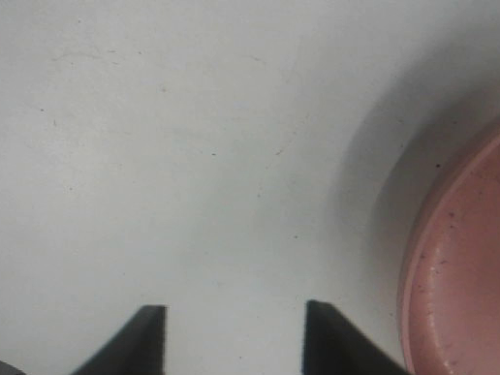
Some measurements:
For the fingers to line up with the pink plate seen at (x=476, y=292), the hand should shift 12 cm right.
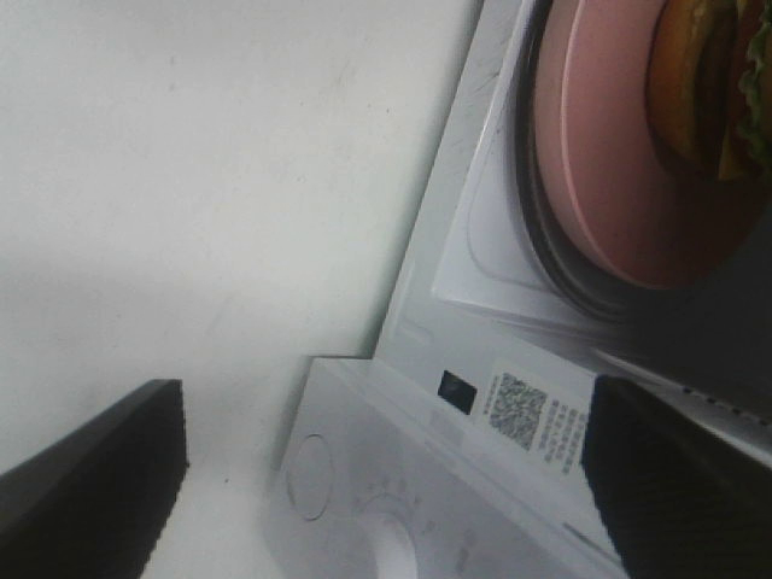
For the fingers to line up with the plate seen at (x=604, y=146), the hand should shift 12 cm right.
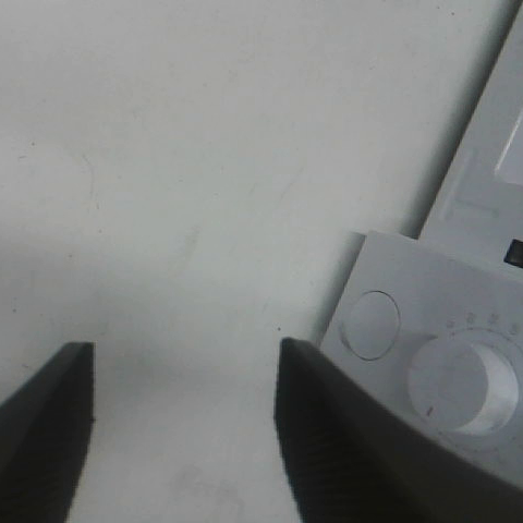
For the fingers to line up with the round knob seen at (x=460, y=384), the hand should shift 11 cm right.
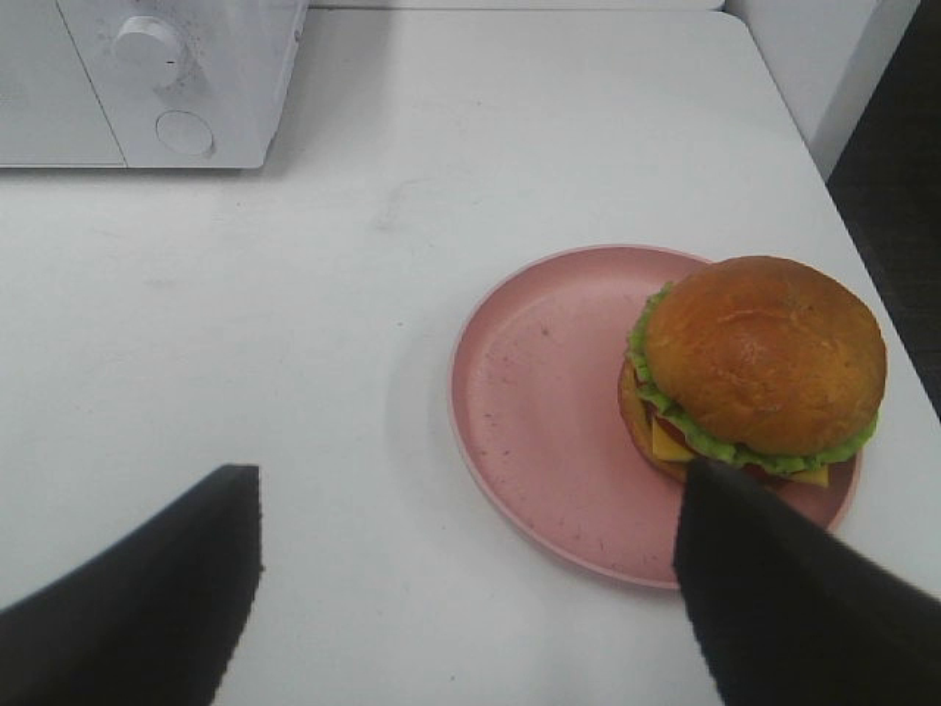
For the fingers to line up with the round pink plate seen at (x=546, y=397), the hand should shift 5 cm right.
